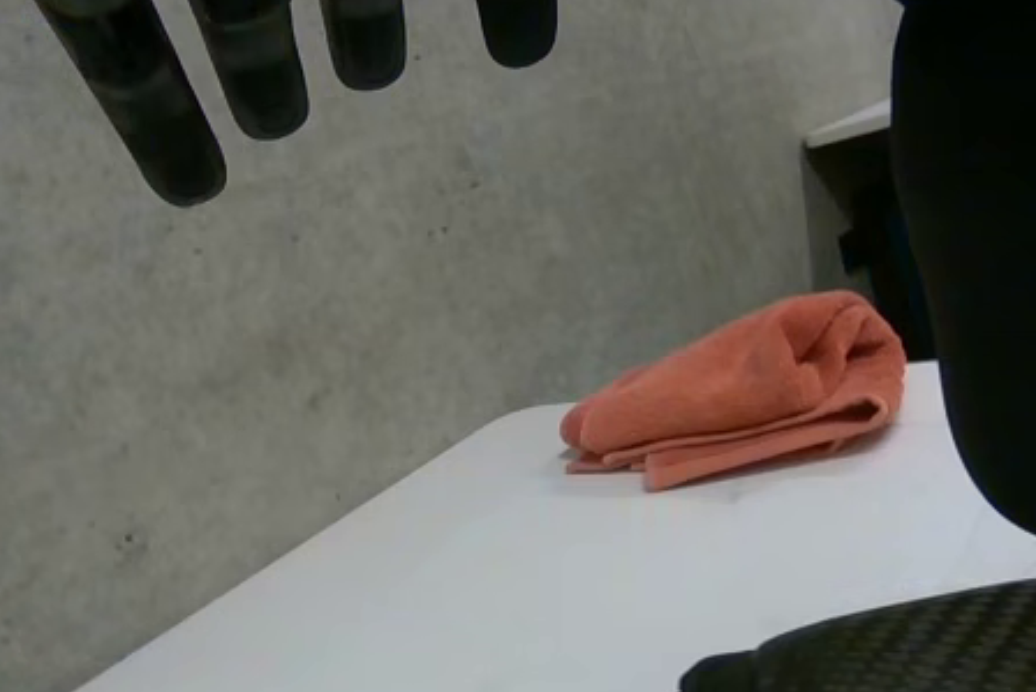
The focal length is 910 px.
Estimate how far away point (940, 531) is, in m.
0.472
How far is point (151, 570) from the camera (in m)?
0.688
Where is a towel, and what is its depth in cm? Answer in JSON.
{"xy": [803, 376], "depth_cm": 60.9}
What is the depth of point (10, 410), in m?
0.620
